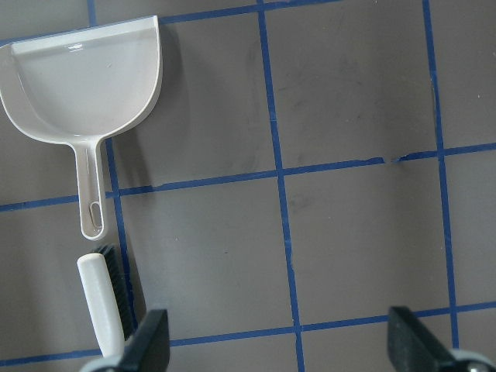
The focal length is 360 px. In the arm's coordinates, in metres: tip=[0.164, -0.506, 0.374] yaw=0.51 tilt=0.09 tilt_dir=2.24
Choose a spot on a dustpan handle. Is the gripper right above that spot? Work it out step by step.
Dustpan handle: at (88, 159)
Going straight down, the gripper lands at: (262, 223)
Error right in the image ≈ -0.229 m
Error up in the image ≈ 0.095 m
Image right, in the arm's axes = (cos(yaw), sin(yaw)) = (cos(0.51), sin(0.51)) = (0.873, 0.488)
Image up, in the arm's axes = (-sin(yaw), cos(yaw)) = (-0.488, 0.873)
Move = error right * image right + error up * image up = -0.229 * (0.873, 0.488) + 0.095 * (-0.488, 0.873) = (-0.246, -0.029) m
Goal = tip + move = (0.164, -0.506) + (-0.246, -0.029) = (-0.082, -0.535) m
Length of the move = sqrt((-0.246)^2 + (-0.029)^2) = 0.248 m
Lined up (within 0.02 m)? 0.248 >= 0.02, so no
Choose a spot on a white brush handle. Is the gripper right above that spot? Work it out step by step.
White brush handle: at (94, 273)
Going straight down, the gripper lands at: (262, 223)
Error right in the image ≈ -0.229 m
Error up in the image ≈ -0.059 m
Image right, in the arm's axes = (cos(yaw), sin(yaw)) = (cos(0.51), sin(0.51)) = (0.873, 0.488)
Image up, in the arm's axes = (-sin(yaw), cos(yaw)) = (-0.488, 0.873)
Move = error right * image right + error up * image up = -0.229 * (0.873, 0.488) + (-0.059) * (-0.488, 0.873) = (-0.171, -0.163) m
Goal = tip + move = (0.164, -0.506) + (-0.171, -0.163) = (-0.007, -0.669) m
Length of the move = sqrt((-0.171)^2 + (-0.163)^2) = 0.236 m
Lined up (within 0.02 m)? 0.236 >= 0.02, so no
